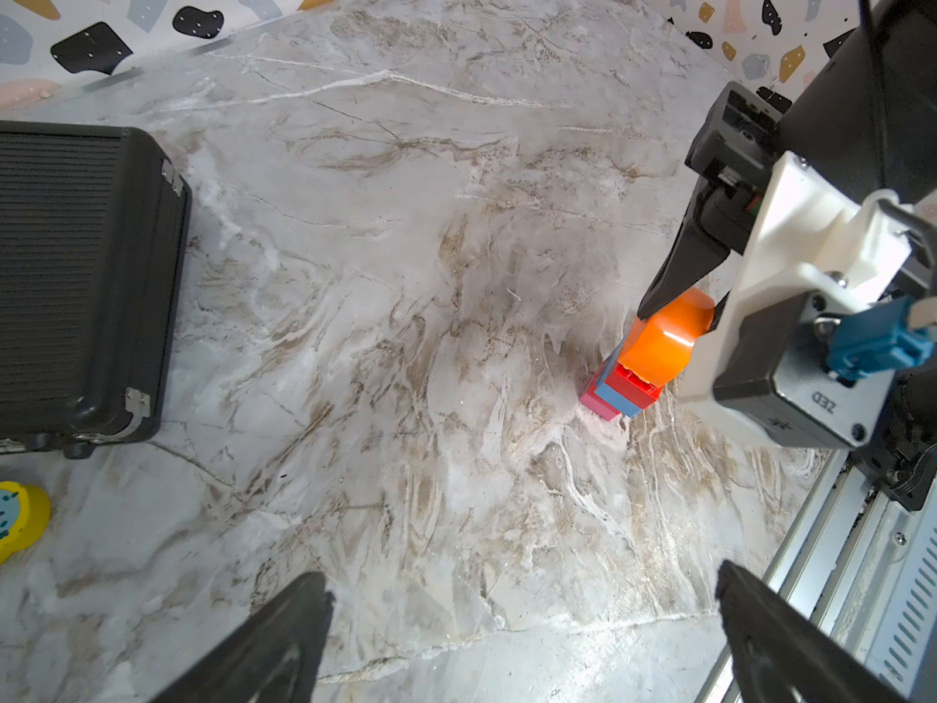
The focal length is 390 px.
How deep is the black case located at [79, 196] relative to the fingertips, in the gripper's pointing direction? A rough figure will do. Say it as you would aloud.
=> Eight inches.
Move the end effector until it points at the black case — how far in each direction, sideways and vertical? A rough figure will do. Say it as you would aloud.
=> Eleven inches left, three inches up.
